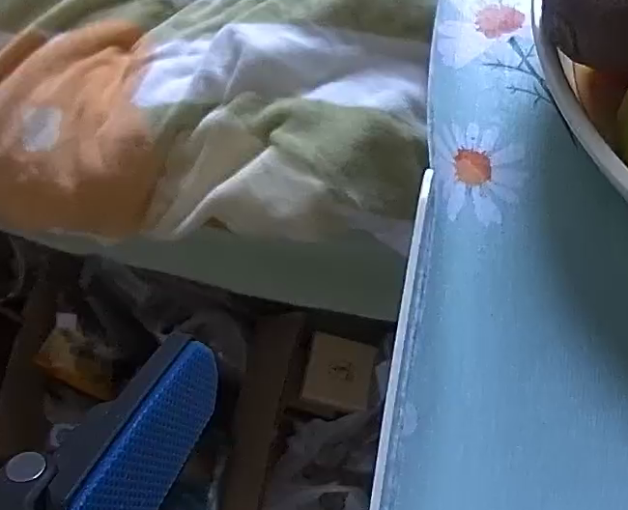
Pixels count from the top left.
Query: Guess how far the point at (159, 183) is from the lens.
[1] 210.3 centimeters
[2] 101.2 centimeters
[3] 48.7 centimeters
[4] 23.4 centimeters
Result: 3
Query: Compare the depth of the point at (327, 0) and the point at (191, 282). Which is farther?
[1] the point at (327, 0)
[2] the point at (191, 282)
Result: 2
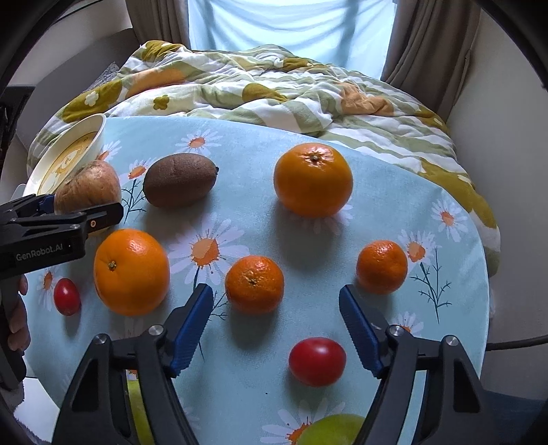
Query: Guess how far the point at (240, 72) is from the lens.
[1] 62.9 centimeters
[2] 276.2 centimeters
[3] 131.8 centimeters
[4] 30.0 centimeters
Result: 1
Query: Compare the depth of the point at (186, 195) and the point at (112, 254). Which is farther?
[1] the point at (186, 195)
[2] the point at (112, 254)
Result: 1
